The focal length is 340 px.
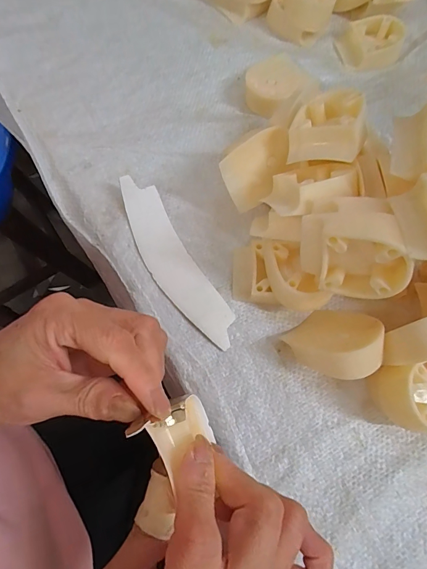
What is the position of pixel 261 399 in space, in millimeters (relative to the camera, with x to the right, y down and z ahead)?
(35, 83, 249)

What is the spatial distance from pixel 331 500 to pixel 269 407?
0.230ft

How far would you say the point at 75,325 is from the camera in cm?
16.9

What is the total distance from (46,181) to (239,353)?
0.231m

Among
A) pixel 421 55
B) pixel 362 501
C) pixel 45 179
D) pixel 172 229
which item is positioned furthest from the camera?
pixel 421 55

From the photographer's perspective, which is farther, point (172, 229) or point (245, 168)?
point (172, 229)

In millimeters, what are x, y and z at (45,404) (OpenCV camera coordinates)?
(-80, 57, 164)

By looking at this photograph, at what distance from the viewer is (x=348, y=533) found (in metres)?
0.223

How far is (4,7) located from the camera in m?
0.352

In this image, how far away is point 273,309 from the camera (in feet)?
0.885

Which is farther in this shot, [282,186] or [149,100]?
[149,100]

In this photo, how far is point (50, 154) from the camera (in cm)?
30.6

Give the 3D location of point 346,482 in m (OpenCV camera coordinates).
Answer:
(0.090, 0.134, 0.233)

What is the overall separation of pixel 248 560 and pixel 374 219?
17.3 cm

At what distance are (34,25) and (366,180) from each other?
36.2 cm

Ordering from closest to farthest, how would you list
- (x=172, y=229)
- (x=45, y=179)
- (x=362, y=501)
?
(x=362, y=501), (x=172, y=229), (x=45, y=179)

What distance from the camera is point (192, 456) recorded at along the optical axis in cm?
15.3

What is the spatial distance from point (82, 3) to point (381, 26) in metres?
0.310

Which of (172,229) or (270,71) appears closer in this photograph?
(172,229)

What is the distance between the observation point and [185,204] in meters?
0.294

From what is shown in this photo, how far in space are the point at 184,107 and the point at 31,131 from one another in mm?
141

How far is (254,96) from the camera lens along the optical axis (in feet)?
1.037

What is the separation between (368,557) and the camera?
0.723 feet
